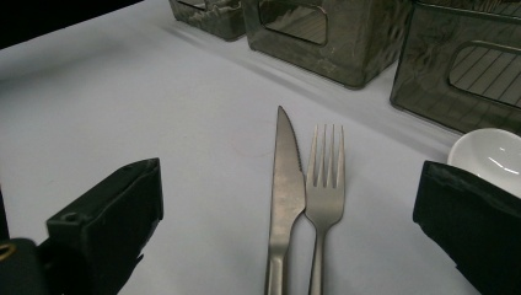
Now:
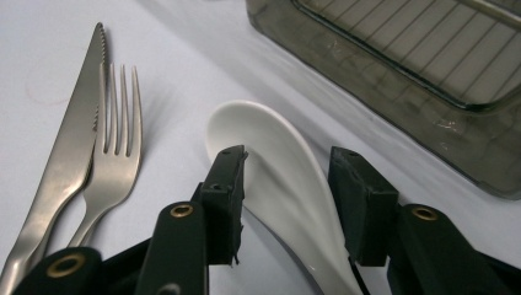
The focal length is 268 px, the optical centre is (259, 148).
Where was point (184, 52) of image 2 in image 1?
[348, 123]
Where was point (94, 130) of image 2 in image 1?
[300, 171]
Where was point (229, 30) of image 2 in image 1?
[376, 109]
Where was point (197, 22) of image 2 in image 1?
[350, 105]
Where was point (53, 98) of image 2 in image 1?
[258, 153]
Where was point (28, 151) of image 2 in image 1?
[250, 187]
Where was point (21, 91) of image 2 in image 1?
[232, 148]
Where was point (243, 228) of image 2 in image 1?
hidden
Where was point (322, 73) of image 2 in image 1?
[462, 134]
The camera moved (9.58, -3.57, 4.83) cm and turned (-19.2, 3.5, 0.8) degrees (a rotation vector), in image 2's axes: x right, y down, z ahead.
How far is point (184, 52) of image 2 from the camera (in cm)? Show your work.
In image 1: (348, 123)
Lens distortion: small
Corrected for the turn = (348, 123) rotated by (19.2, -3.5, -0.8) degrees = (336, 26)
Disparity in x = 336 − 184 = 152 px
Pixels from centre = 336 − 259 = 77 px
Depth = (focal length × move right − pixels from centre × move ahead) / disparity = (268 × 9.58 − 77 × 4.83) / 152 = (2567.44 − 371.91) / 152 = 2195.53 / 152 = 14.4 cm
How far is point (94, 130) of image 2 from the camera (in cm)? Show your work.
In image 1: (300, 171)
Lens distortion: small
Corrected for the turn = (300, 171) rotated by (19.2, -3.5, -0.8) degrees = (284, 79)
Disparity in x = 284 − 94 = 190 px
Pixels from centre = 284 − 259 = 25 px
Depth = (focal length × move right − pixels from centre × move ahead) / disparity = (268 × 9.58 − 25 × 4.83) / 190 = (2567.44 − 120.75) / 190 = 2446.69 / 190 = 12.9 cm
